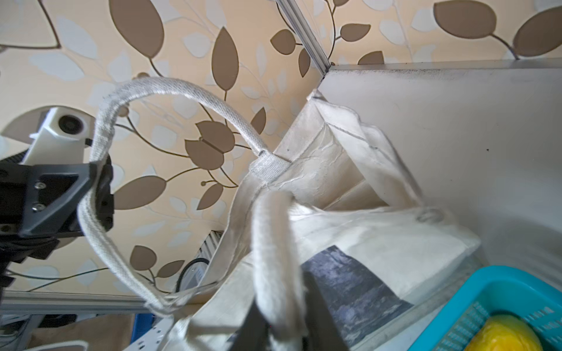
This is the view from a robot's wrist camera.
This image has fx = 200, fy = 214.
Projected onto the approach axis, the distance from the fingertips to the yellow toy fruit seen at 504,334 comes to 5.4 centimeters.
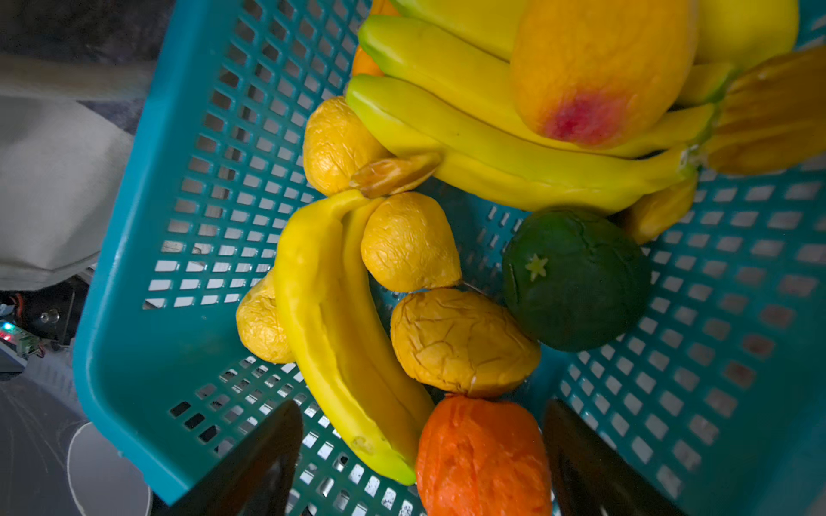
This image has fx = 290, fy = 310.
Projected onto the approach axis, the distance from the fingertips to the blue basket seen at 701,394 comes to 0.9 centimeters.
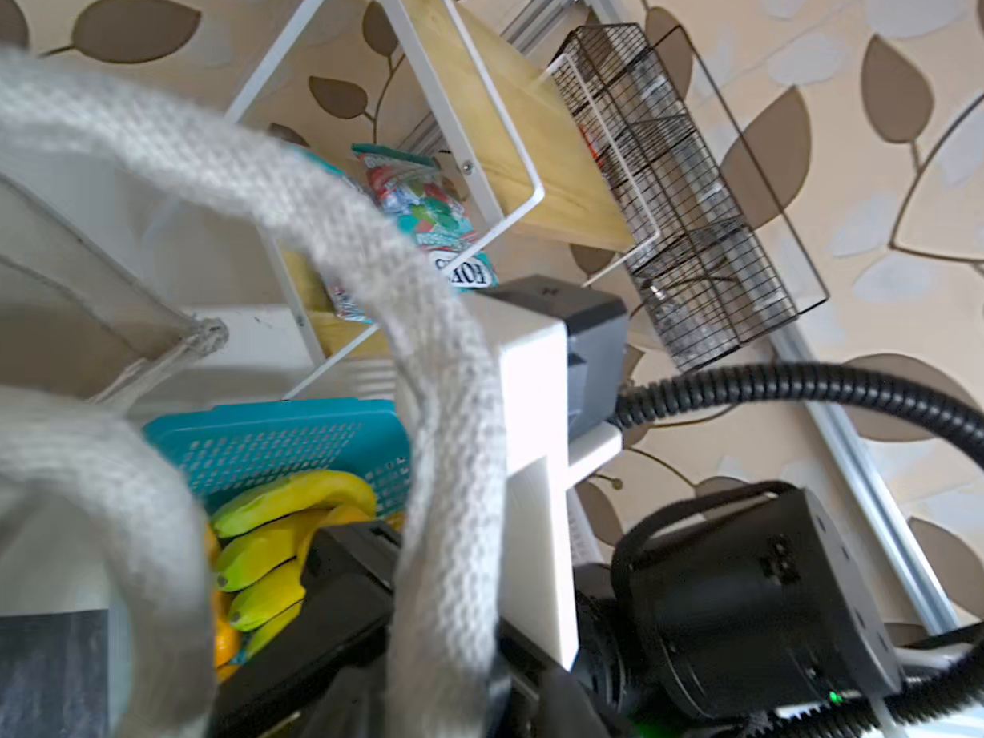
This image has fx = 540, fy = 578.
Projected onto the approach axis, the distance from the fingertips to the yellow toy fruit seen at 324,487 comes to 33.7 centimeters.
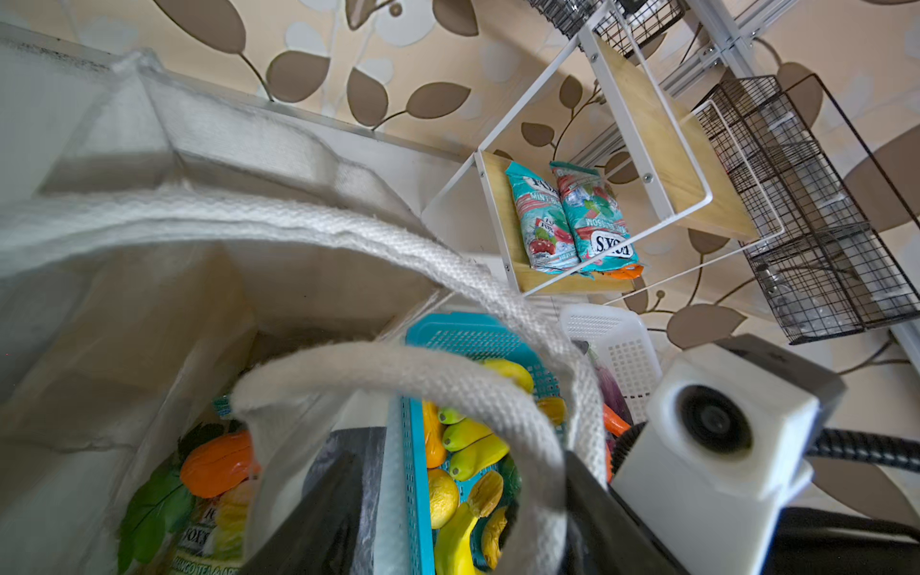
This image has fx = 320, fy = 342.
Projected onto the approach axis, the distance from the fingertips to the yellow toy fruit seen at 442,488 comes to 16.7 centimeters.
